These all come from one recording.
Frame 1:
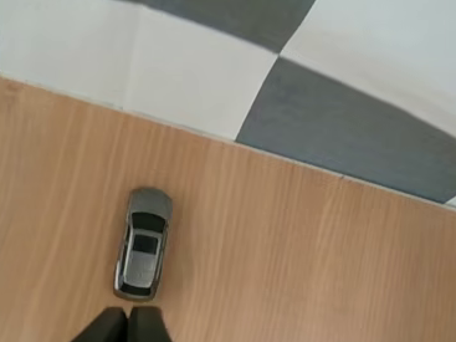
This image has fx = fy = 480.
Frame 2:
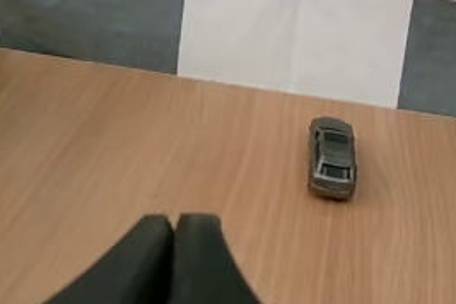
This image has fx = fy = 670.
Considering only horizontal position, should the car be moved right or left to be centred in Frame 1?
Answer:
right
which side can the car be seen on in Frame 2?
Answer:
right
